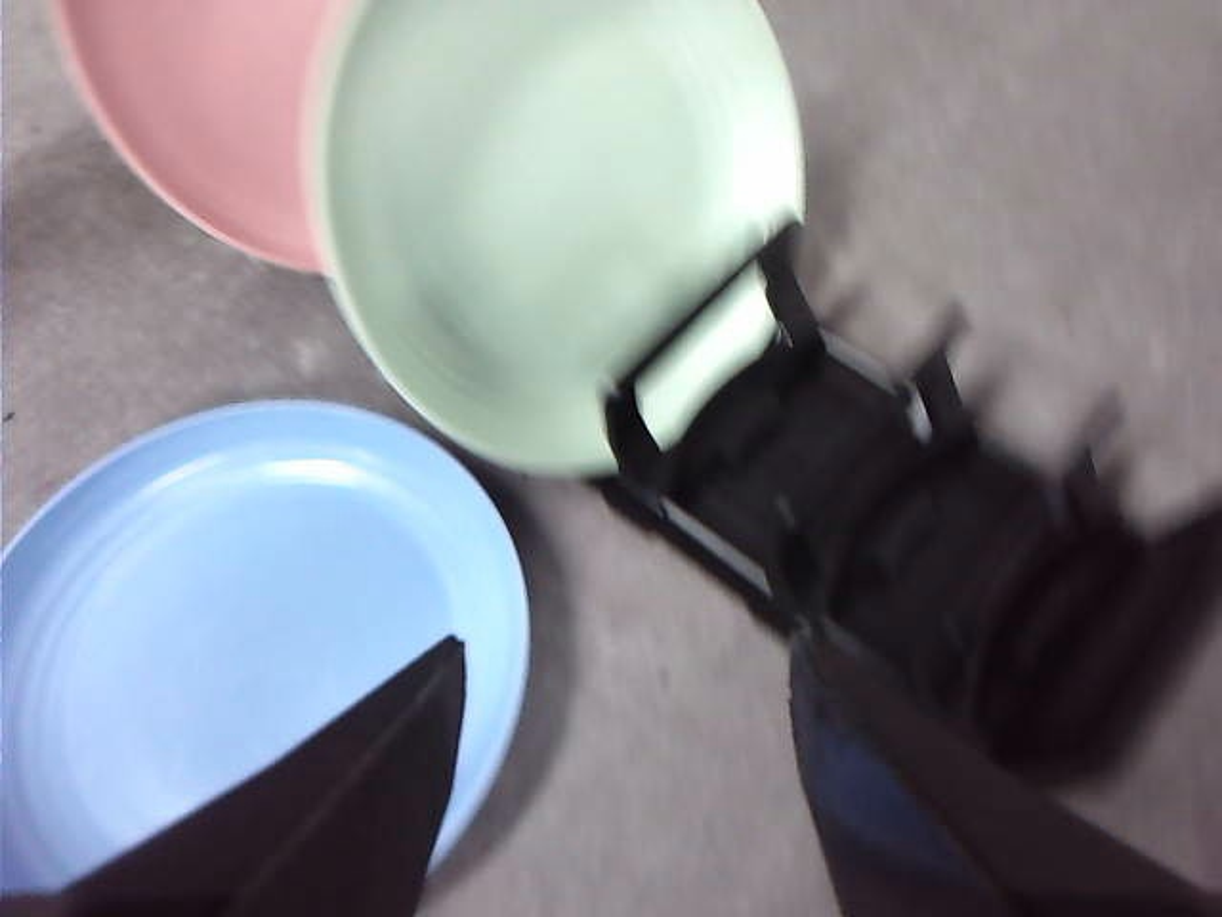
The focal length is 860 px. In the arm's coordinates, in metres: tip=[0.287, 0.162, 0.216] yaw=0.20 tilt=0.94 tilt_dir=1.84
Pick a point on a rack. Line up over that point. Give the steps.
Rack: at (898, 518)
Where the gripper would land: (675, 855)
Offset right in the image: about 0.087 m
Offset up in the image: about 0.111 m
Image right, in the arm's axes = (cos(yaw), sin(yaw)) = (cos(0.20), sin(0.20)) = (0.980, 0.199)
Image up, in the arm's axes = (-sin(yaw), cos(yaw)) = (-0.199, 0.980)
Move = offset right * image right + offset up * image up = 0.087 * (0.980, 0.199) + 0.111 * (-0.199, 0.980) = (0.063, 0.126) m
New position = tip + move = (0.287, 0.162) + (0.063, 0.126) = (0.350, 0.288) m
Distance to move = sqrt(0.063^2 + 0.126^2) = 0.141 m
Lined up before the move (within 0.02 m)? 0.141 >= 0.02, so no
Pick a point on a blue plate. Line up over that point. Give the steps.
Blue plate: at (251, 612)
Where the gripper would land: (675, 855)
Offset right in the image: about -0.152 m
Offset up in the image: about 0.079 m
Image right, in the arm's axes = (cos(yaw), sin(yaw)) = (cos(0.20), sin(0.20)) = (0.980, 0.199)
Image up, in the arm's axes = (-sin(yaw), cos(yaw)) = (-0.199, 0.980)
Move = offset right * image right + offset up * image up = -0.152 * (0.980, 0.199) + 0.079 * (-0.199, 0.980) = (-0.165, 0.047) m
New position = tip + move = (0.287, 0.162) + (-0.165, 0.047) = (0.122, 0.209) m
Distance to move = sqrt((-0.165)^2 + 0.047^2) = 0.172 m
Lined up before the move (within 0.02 m)? 0.172 >= 0.02, so no
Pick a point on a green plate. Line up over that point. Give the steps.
Green plate: at (556, 213)
Where the gripper would land: (675, 855)
Offset right in the image: about -0.035 m
Offset up in the image: about 0.202 m
Image right, in the arm's axes = (cos(yaw), sin(yaw)) = (cos(0.20), sin(0.20)) = (0.980, 0.199)
Image up, in the arm's axes = (-sin(yaw), cos(yaw)) = (-0.199, 0.980)
Move = offset right * image right + offset up * image up = -0.035 * (0.980, 0.199) + 0.202 * (-0.199, 0.980) = (-0.074, 0.191) m
New position = tip + move = (0.287, 0.162) + (-0.074, 0.191) = (0.213, 0.353) m
Distance to move = sqrt((-0.074)^2 + 0.191^2) = 0.205 m
Lined up before the move (within 0.02 m)? 0.205 >= 0.02, so no
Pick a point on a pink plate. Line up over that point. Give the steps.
Pink plate: at (182, 115)
Where the gripper would land: (675, 855)
Offset right in the image: about -0.176 m
Offset up in the image: about 0.241 m
Image right, in the arm's axes = (cos(yaw), sin(yaw)) = (cos(0.20), sin(0.20)) = (0.980, 0.199)
Image up, in the arm's axes = (-sin(yaw), cos(yaw)) = (-0.199, 0.980)
Move = offset right * image right + offset up * image up = -0.176 * (0.980, 0.199) + 0.241 * (-0.199, 0.980) = (-0.220, 0.201) m
New position = tip + move = (0.287, 0.162) + (-0.220, 0.201) = (0.067, 0.363) m
Distance to move = sqrt((-0.220)^2 + 0.201^2) = 0.298 m
Lined up before the move (within 0.02 m)? 0.298 >= 0.02, so no
